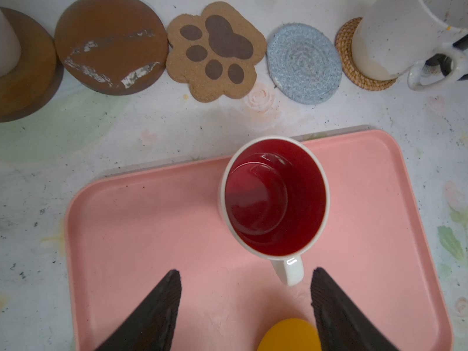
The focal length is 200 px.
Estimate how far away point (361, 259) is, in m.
0.237
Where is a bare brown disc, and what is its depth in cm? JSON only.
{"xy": [109, 46], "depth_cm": 21.0}
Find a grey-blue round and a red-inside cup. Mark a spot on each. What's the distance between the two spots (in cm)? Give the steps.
Grey-blue round: pixel (303, 63), depth: about 26.0 cm
Red-inside cup: pixel (274, 197), depth: about 22.4 cm
Offset in the image plane: about 16.5 cm
Depth offset = 26.0 - 22.4 = 3.6 cm
Straight-line distance = sqrt(offset in the image plane^2 + depth offset^2) = sqrt(16.5^2 + 3.6^2) = 16.9 cm
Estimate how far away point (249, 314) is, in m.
0.204
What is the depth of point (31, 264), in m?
0.178
